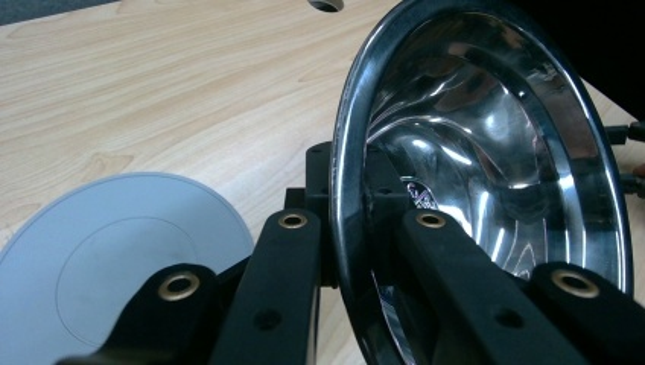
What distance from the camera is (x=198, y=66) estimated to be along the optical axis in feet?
1.048

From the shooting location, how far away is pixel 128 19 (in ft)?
1.079

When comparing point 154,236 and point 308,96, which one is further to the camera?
point 308,96

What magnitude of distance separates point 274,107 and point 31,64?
0.208m

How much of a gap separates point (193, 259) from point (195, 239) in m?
0.014

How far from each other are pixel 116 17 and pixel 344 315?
354mm

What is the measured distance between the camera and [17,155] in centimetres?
24.1

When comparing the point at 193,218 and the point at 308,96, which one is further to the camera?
the point at 308,96

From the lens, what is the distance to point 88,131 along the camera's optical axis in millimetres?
263

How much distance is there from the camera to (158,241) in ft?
0.752

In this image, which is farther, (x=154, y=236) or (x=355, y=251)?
(x=154, y=236)

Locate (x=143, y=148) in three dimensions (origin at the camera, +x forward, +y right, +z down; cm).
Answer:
(26.5, -14.4, -2.8)

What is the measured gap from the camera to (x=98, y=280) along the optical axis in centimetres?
21.0

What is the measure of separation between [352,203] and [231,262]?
0.176 meters

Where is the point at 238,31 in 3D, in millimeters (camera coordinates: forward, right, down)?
(355, -91, -164)

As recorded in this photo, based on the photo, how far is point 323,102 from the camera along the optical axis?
33.1 centimetres

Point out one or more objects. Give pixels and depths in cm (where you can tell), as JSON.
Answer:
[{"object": "flat grey disc", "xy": [114, 251], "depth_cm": 22.0}, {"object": "polished steel bowl", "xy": [493, 152]}, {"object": "wooden table", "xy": [152, 92], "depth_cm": 29.4}]

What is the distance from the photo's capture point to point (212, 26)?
350 mm
